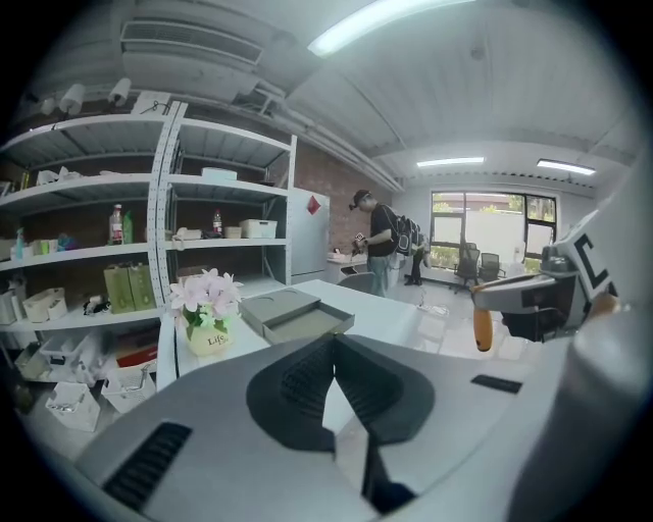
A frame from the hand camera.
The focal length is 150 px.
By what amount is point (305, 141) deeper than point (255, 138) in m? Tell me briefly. It's 0.99 meters deeper.
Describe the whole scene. A wide fisheye view shows a bright room with white metal shelving on the left and large windows at the back. Pale pink flowers and an open grey box sit on a white table behind the dark gripper jaws. A person in a dark cap and a black top stands further back, near a light-coloured fridge.
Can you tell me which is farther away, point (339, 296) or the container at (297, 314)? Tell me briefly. I'd go with point (339, 296).
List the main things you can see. There are metal shelves with bottles and bins, a vase of pink flowers, an open grey box, a white table, a fridge, chairs, people and a black gripper.
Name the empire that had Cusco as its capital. Cusco was the capital of the Inca Empire.
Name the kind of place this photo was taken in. An indoor workroom with storage shelves
